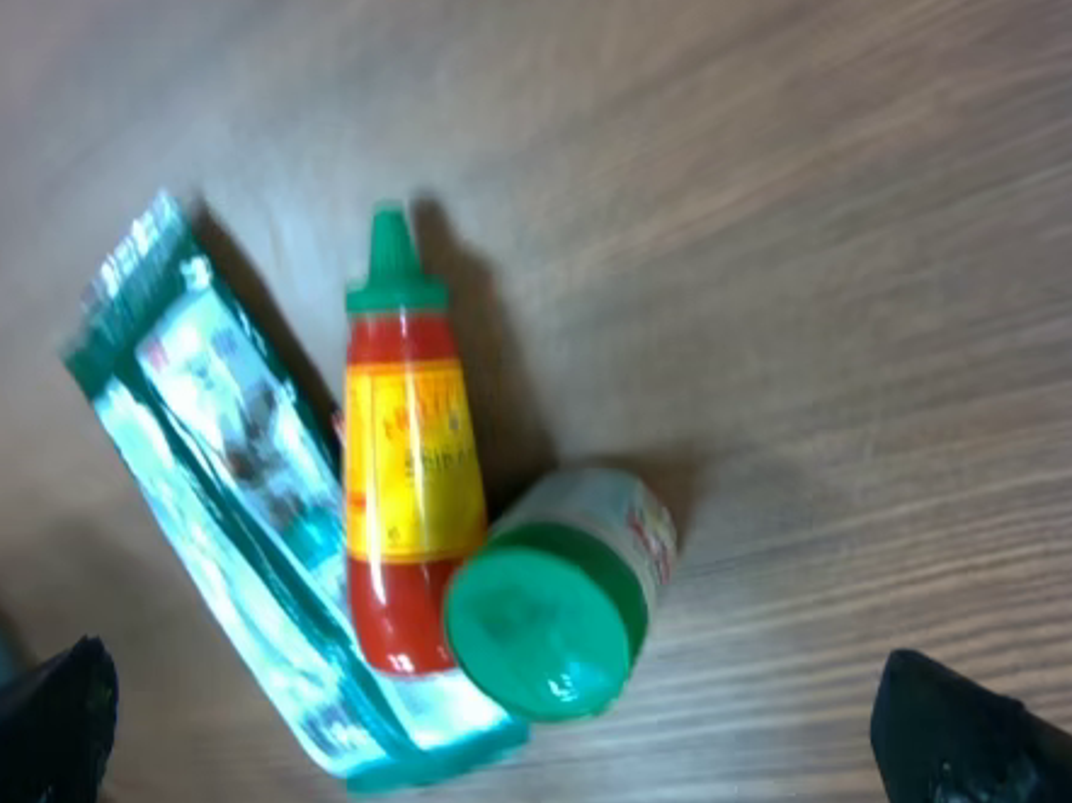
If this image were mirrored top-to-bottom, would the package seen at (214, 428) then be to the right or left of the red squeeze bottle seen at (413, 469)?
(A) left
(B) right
A
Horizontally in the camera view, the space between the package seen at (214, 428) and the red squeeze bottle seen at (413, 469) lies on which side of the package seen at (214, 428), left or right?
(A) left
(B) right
B
